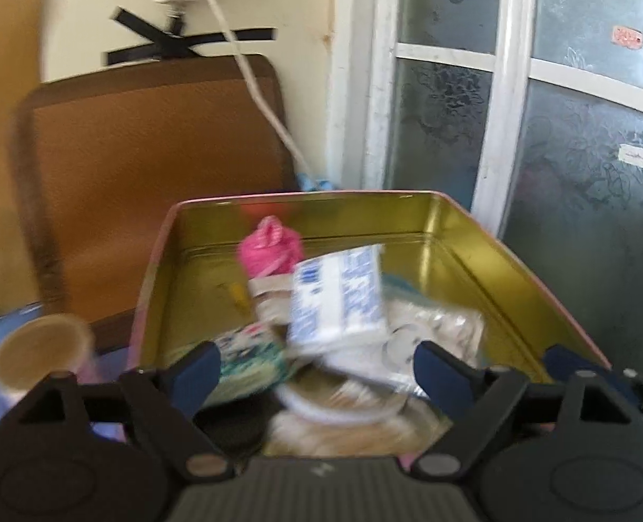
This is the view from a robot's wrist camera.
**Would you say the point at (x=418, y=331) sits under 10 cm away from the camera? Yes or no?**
No.

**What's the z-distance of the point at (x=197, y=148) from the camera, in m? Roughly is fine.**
0.45 m, roughly.

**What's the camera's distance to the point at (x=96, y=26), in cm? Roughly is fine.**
Depth: 33 cm.

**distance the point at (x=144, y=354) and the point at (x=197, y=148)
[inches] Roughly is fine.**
Roughly 12 in.

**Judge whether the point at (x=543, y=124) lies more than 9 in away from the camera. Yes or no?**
Yes.

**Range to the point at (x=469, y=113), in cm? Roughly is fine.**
45 cm from the camera.

